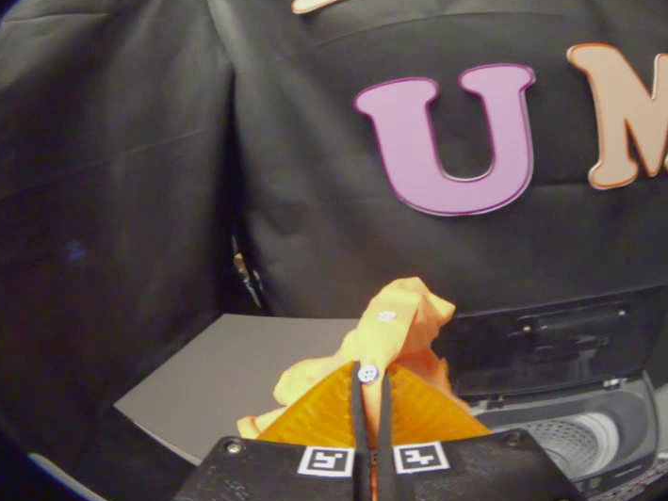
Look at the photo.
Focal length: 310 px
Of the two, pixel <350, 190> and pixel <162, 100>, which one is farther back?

pixel <350, 190>

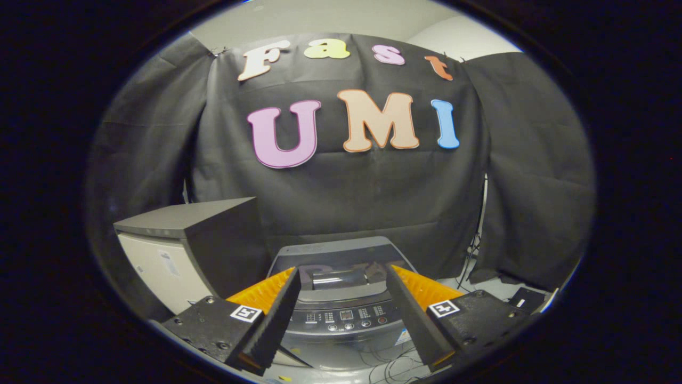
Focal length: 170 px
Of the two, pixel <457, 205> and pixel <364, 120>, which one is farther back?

pixel <457, 205>

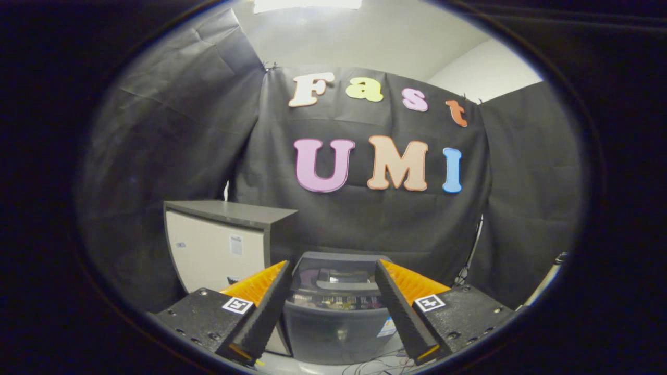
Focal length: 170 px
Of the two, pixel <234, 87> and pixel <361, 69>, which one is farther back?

pixel <361, 69>

